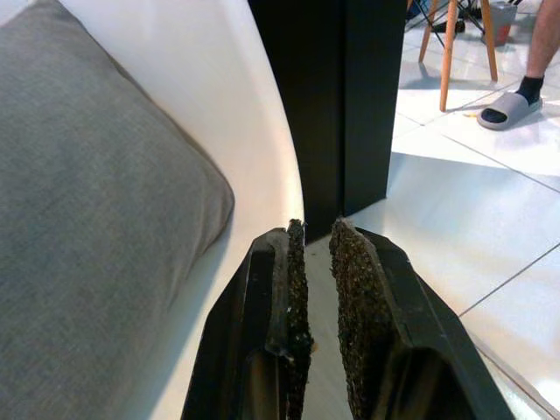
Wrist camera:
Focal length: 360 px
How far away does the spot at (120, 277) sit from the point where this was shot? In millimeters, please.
241 millimeters
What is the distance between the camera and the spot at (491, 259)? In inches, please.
31.6 inches
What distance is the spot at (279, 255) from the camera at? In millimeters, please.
77 millimeters
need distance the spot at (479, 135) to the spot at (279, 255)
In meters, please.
1.261 meters
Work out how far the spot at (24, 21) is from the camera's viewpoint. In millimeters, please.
307 millimeters
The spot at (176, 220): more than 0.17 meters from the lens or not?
yes
